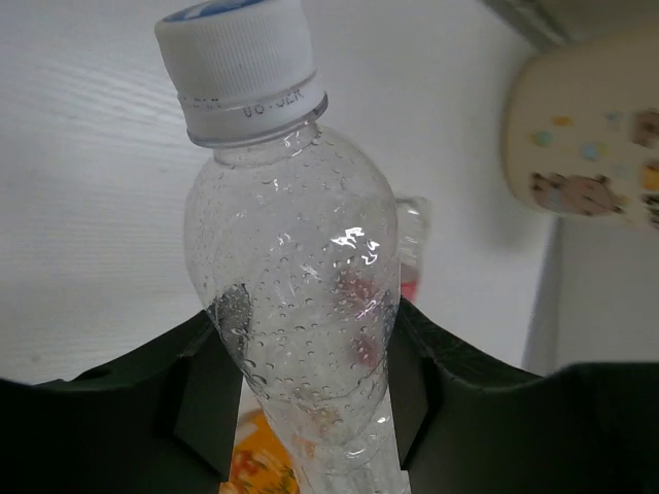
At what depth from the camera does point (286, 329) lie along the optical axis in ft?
0.35

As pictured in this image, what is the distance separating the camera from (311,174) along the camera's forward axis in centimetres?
10.1

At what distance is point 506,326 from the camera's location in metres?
0.58

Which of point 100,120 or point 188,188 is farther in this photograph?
point 188,188

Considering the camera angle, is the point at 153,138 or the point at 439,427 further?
the point at 153,138

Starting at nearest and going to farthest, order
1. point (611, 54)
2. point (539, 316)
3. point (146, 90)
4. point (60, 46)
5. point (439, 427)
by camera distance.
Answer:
point (439, 427)
point (60, 46)
point (146, 90)
point (611, 54)
point (539, 316)

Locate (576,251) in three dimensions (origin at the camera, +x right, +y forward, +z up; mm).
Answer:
(409, 671, 2)

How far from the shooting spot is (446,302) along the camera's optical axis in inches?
18.51

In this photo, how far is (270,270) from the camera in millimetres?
103

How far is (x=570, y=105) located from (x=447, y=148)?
134 millimetres

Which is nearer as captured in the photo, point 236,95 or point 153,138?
point 236,95

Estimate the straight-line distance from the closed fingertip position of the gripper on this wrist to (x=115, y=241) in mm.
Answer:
150

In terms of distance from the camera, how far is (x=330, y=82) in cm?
30.9

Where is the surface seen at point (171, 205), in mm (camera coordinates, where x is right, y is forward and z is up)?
(-101, 251, 30)

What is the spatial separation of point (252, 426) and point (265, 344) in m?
0.22

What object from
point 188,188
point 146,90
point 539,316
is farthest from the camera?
point 539,316

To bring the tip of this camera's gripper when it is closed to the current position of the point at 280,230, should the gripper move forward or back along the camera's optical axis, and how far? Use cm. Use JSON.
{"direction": "back", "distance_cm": 4.9}

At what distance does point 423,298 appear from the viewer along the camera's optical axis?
17.33 inches

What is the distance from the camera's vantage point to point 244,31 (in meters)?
0.08

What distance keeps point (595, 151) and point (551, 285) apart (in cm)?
32.9

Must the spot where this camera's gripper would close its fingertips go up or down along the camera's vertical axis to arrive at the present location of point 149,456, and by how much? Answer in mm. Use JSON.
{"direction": "down", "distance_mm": 20}

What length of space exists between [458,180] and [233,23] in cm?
39.8

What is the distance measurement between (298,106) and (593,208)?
1.496 feet

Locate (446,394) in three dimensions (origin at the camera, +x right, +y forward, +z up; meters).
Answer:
(0.018, 0.064, -0.023)

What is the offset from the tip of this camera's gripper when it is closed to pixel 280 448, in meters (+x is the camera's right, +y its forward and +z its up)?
(-0.031, 0.139, -0.124)

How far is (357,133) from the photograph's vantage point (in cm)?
33.7

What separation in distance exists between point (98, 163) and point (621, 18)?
598 millimetres
